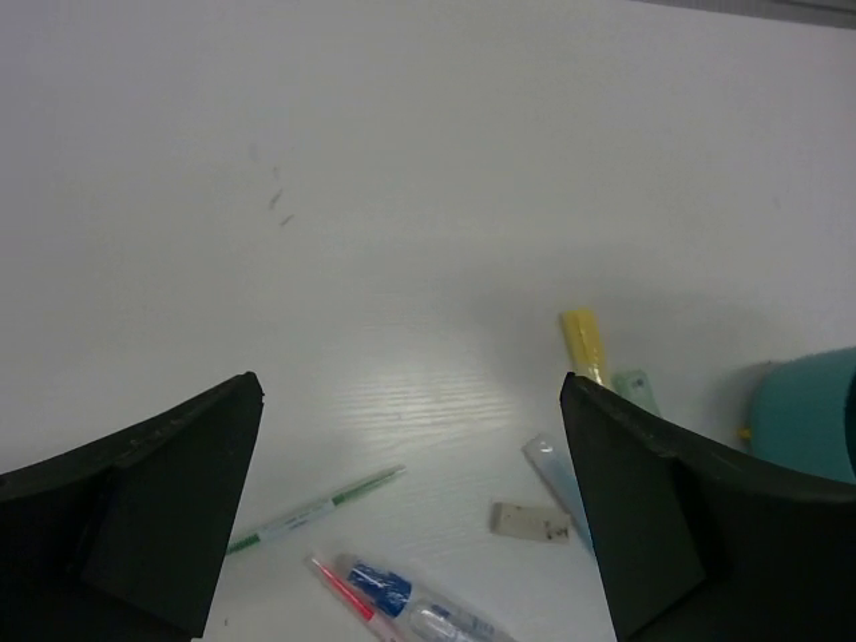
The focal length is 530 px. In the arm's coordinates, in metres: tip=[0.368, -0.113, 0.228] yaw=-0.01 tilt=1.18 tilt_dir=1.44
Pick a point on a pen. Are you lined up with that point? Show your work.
Pen: pixel (313, 511)
Spot straight below the gripper: (332, 440)
Error right in the picture ≈ -0.010 m
Error up in the picture ≈ -0.045 m
Picture right, in the arm's axes = (cos(yaw), sin(yaw)) = (cos(-0.01), sin(-0.01)) = (1.000, -0.010)
Picture up, in the arm's axes = (-sin(yaw), cos(yaw)) = (0.010, 1.000)
Move = error right * picture right + error up * picture up = -0.010 * (1.000, -0.010) + (-0.045) * (0.010, 1.000) = (-0.010, -0.045) m
New position = tip + move = (0.368, -0.113) + (-0.010, -0.045) = (0.358, -0.158) m
Length of the move = sqrt((-0.010)^2 + (-0.045)^2) = 0.046 m
Lined up (within 0.02 m)? 0.046 >= 0.02, so no
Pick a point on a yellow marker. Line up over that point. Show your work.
Yellow marker: pixel (581, 331)
Spot straight below the gripper: (332, 440)
Error right in the picture ≈ 0.185 m
Error up in the picture ≈ 0.083 m
Picture right, in the arm's axes = (cos(yaw), sin(yaw)) = (cos(-0.01), sin(-0.01)) = (1.000, -0.010)
Picture up, in the arm's axes = (-sin(yaw), cos(yaw)) = (0.010, 1.000)
Move = error right * picture right + error up * picture up = 0.185 * (1.000, -0.010) + 0.083 * (0.010, 1.000) = (0.186, 0.081) m
New position = tip + move = (0.368, -0.113) + (0.186, 0.081) = (0.554, -0.032) m
Length of the move = sqrt(0.186^2 + 0.081^2) = 0.203 m
Already lined up (within 0.02 m)? 0.203 >= 0.02, so no
